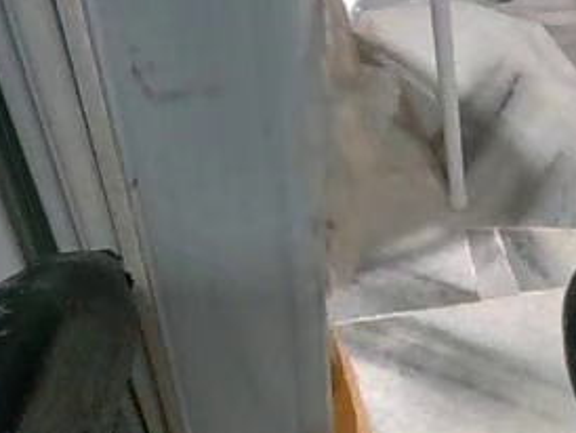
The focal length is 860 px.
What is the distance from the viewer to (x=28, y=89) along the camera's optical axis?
0.299 feet

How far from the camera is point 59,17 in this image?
9.4 cm

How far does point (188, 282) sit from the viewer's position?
11.5 cm

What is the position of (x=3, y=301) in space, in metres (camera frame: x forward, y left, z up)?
(0.080, 0.027, -0.008)

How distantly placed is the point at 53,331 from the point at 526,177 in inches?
48.15

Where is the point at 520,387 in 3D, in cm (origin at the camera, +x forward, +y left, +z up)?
(97.7, -26.8, -19.8)

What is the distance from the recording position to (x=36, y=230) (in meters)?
0.10

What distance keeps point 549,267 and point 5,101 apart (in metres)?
1.08

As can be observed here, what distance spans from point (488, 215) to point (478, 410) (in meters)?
0.32

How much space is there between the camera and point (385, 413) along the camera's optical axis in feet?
3.14

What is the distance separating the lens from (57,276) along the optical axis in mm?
85

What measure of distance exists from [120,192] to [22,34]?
0.077ft

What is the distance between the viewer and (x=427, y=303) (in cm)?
106.7

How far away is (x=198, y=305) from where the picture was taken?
0.390ft

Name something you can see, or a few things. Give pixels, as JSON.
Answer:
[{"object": "fridge door", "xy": [198, 162]}]
